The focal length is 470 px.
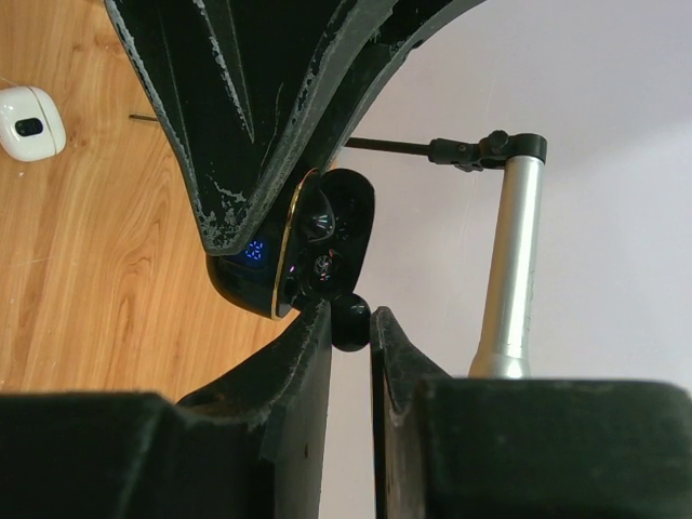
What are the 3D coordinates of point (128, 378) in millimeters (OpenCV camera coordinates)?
(-234, 129, 509)

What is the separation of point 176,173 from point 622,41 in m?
0.612

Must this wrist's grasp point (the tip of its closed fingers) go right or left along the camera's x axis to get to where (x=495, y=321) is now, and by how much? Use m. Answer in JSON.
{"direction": "right", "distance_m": 0.107}

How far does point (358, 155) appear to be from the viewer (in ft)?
2.560

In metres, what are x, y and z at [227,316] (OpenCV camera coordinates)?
(-0.157, 0.076, 0.627)

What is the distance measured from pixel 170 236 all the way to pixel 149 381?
6.56 inches

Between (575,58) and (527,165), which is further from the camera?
(575,58)

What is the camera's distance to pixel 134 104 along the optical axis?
1.481 ft

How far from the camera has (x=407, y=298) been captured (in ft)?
2.354

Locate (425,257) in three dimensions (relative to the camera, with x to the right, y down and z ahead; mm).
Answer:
(123, -3, 711)

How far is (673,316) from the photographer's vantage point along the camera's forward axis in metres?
0.568

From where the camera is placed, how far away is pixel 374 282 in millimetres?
745

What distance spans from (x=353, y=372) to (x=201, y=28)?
2.220 feet

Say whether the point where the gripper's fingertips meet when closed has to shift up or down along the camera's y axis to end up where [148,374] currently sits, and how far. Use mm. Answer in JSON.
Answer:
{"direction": "down", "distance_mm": 112}

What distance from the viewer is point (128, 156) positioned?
1.503ft

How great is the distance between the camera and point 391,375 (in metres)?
0.087

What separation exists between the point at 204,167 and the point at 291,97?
3.4cm

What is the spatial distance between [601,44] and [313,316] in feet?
2.276

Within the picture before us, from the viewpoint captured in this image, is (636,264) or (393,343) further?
(636,264)

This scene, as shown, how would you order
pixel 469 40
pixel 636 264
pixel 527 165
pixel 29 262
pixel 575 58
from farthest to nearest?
pixel 469 40
pixel 575 58
pixel 636 264
pixel 29 262
pixel 527 165

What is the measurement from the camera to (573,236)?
24.63 inches

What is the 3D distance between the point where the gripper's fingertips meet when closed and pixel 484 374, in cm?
20.1

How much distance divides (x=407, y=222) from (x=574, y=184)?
0.248 metres

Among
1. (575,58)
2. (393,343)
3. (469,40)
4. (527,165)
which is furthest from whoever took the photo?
(469,40)

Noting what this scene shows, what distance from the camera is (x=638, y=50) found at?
608 millimetres

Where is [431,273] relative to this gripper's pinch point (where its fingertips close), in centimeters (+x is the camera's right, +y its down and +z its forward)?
(13.0, 0.3, 55.4)

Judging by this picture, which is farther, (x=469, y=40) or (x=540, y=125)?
(x=469, y=40)
